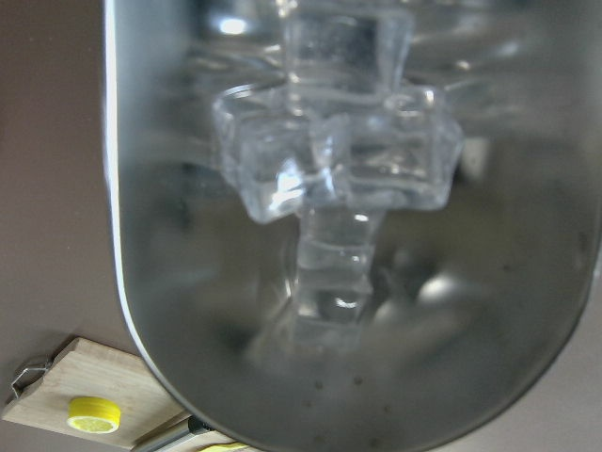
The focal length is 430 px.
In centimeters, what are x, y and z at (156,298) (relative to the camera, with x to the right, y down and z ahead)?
(-6.6, 3.3, 19.8)

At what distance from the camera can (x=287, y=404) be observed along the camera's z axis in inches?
7.96

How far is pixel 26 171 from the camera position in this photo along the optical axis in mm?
294

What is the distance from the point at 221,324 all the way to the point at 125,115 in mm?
106

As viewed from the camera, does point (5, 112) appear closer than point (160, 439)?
Yes

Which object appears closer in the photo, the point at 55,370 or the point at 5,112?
the point at 5,112

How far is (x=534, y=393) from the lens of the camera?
54.7cm

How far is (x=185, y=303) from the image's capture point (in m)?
0.21

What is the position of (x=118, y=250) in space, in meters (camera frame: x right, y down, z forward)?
(-0.079, 0.011, 0.188)

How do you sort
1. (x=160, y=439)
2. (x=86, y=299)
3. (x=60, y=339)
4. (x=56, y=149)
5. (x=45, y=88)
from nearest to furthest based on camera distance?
(x=45, y=88) < (x=56, y=149) < (x=86, y=299) < (x=60, y=339) < (x=160, y=439)

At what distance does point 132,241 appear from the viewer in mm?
193

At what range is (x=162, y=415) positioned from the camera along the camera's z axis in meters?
0.55

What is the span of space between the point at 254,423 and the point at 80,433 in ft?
1.72

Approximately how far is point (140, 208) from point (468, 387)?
0.588ft

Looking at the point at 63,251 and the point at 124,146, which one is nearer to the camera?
the point at 124,146

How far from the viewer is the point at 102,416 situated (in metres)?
0.51

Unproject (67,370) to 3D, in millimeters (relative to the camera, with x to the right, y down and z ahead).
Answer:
(-251, 156, 463)

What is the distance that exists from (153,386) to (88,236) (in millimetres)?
231

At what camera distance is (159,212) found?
0.20m

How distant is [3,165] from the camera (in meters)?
0.29

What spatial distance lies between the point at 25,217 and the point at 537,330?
35.1cm

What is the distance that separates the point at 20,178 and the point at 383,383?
27.2 cm

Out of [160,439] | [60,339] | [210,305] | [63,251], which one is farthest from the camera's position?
[160,439]
